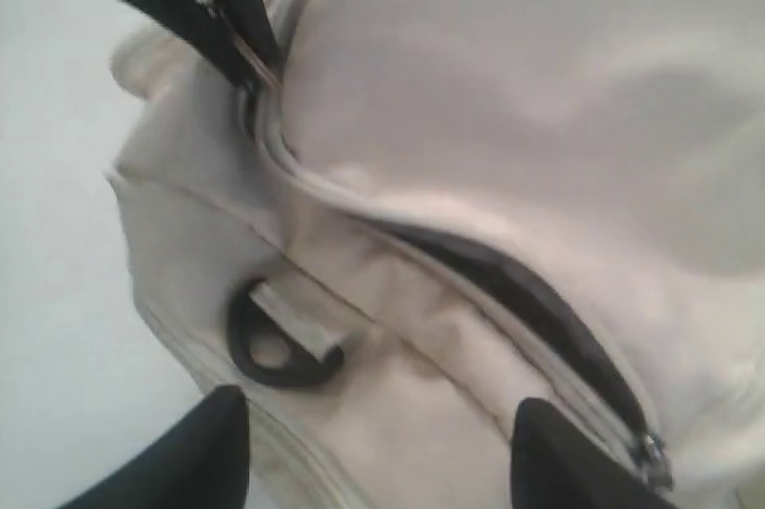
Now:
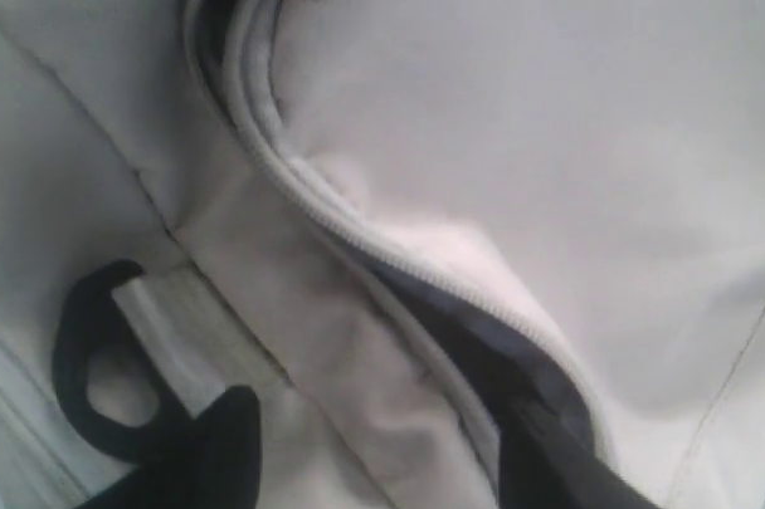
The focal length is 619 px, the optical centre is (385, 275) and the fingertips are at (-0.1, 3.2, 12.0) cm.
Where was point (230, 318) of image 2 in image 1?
[326, 292]
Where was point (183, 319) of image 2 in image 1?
[295, 299]
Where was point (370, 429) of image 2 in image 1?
[417, 329]
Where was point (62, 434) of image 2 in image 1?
[243, 382]
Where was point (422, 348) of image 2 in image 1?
[434, 271]
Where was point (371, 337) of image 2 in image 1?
[406, 275]
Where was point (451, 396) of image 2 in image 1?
[466, 296]
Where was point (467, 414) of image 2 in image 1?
[479, 303]
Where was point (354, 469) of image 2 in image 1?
[418, 360]
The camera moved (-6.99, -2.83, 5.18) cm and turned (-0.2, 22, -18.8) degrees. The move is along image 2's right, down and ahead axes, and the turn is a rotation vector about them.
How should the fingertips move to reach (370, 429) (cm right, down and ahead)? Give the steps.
Match in image 1: (417, 329)
Lens distortion: small
Without the rotation = (417, 329) rotated by (0.2, -22, 18.8) degrees = (155, 297)
Parallax in x = 155 - 370 = -215 px
Pixels from centre = 155 - 385 = -230 px
Depth = (focal length * move right - pixels from centre * move ahead) / parallax = (619 * (-6.99) - (-230) * 5.18) / (-215) = (-4326.81 - (-1191.4)) / (-215) = -3135.41 / (-215) = 14.6 cm
Right of the camera = (x - centre x) * depth / focal length = (370 - 385) * 14.6 / 619 = -0.4 cm
Down from the camera = (y - centre y) * depth / focal length = (429 - 275) * 14.6 / 619 = 3.6 cm
Offset = (right, down, depth) - fingertips = (-0.4, 3.6, 14.6) - (-0.1, 3.2, 12.0) = (-0.3, 0.4, 2.6) cm
Is that point where the fingertips would close? no
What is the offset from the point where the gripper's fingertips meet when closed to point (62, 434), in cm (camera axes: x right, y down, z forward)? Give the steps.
Match in image 1: (243, 382)
Lens distortion: small
Without the rotation = (243, 382) rotated by (0.2, -22, 18.8) degrees = (-77, 295)
Parallax in x = -77 - 62 = -139 px
Pixels from centre = -77 - 385 = -462 px
Depth = (focal length * move right - pixels from centre * move ahead) / parallax = (619 * (-6.99) - (-462) * 5.18) / (-139) = (-4326.81 - (-2393.16)) / (-139) = -1933.65 / (-139) = 13.9 cm
Right of the camera = (x - centre x) * depth / focal length = (62 - 385) * 13.9 / 619 = -7.3 cm
Down from the camera = (y - centre y) * depth / focal length = (434 - 275) * 13.9 / 619 = 3.6 cm
Offset = (right, down, depth) - fingertips = (-7.3, 3.6, 13.9) - (-0.1, 3.2, 12.0) = (-7.2, 0.4, 1.9) cm
Is that point where the fingertips would close? no
